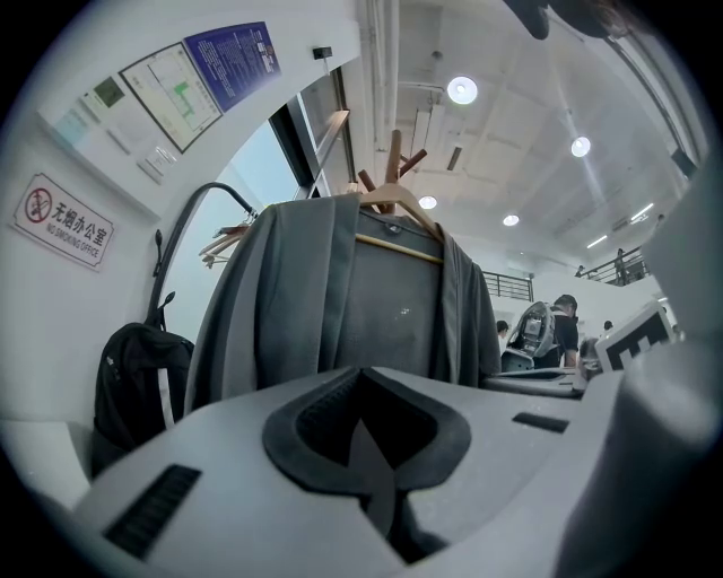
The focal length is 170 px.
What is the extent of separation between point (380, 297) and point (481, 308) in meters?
0.22

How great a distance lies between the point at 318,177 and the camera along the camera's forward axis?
1.62 metres

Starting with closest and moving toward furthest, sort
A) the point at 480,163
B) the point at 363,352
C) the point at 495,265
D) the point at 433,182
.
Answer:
1. the point at 363,352
2. the point at 480,163
3. the point at 433,182
4. the point at 495,265

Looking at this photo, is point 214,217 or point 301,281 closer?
point 301,281

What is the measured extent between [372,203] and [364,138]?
366.8 centimetres

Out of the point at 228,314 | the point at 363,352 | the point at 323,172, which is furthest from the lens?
the point at 323,172

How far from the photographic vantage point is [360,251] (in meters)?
0.26

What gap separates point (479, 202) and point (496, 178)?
892mm

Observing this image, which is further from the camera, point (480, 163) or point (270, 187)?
point (480, 163)

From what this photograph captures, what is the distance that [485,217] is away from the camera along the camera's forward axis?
4518 millimetres

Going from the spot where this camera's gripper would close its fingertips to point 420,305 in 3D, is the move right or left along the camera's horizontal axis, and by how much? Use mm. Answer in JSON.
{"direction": "right", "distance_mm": 89}

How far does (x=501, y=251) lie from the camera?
4937 mm

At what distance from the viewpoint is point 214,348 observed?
0.16 m

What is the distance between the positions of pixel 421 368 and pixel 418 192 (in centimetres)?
520.3

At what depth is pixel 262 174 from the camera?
3.389 ft

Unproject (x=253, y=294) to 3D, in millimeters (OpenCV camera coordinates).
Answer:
(-126, 10, 183)

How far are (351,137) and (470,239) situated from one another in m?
4.72

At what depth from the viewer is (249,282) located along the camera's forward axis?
0.18m

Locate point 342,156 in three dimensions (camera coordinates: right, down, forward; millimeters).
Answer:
(-348, -2612, 2940)

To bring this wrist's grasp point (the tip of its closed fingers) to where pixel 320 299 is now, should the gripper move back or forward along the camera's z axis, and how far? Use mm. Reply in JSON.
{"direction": "forward", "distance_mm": 95}

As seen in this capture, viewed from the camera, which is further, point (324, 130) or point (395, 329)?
point (324, 130)

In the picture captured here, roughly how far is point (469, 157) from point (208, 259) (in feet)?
16.19

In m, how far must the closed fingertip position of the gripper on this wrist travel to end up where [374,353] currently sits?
0.12

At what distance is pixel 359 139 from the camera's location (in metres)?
2.74

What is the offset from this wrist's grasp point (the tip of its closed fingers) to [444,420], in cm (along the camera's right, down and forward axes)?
(2.3, -0.3, -6.0)

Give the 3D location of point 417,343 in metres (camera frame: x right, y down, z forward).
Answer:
(0.086, 0.087, 0.241)

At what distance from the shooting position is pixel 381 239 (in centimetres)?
28.5
